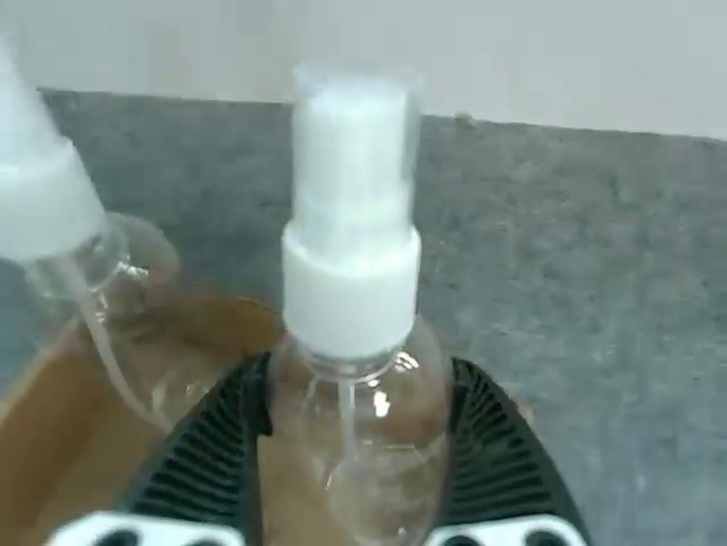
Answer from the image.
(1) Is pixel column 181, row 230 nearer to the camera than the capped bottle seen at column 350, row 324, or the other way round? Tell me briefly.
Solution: The nearer one is the capped bottle seen at column 350, row 324.
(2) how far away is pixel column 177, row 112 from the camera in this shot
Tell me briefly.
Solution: 275 mm.
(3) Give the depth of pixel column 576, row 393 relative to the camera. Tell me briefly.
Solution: Somewhere near 188 mm.
